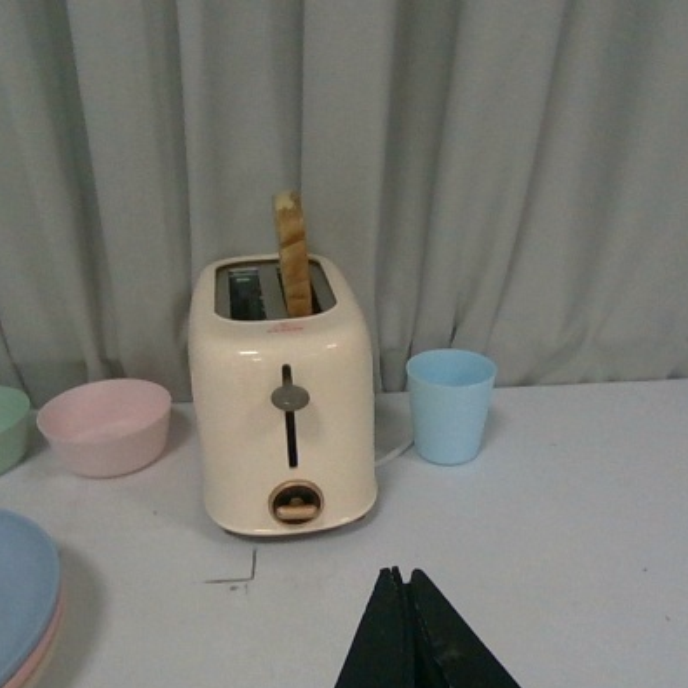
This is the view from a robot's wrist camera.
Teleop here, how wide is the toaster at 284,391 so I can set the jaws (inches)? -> Roughly 4.8 in.
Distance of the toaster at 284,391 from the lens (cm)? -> 43.7 cm from the camera.
